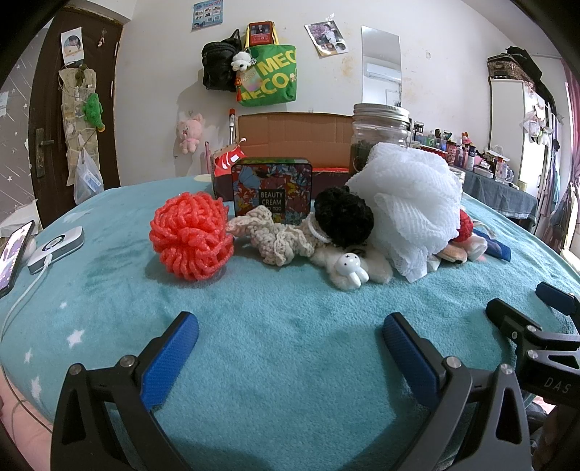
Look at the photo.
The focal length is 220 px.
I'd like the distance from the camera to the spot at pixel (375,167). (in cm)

Around 13.1 centimetres.

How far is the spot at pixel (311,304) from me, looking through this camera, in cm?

I'd say 12.2 centimetres.

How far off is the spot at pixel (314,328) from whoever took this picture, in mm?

The camera is 107 millimetres from the spot at pixel (314,328).

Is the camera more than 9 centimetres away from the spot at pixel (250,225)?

yes

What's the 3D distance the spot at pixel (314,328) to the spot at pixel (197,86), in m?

Straight line: 1.523 metres.

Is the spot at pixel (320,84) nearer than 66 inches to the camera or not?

yes

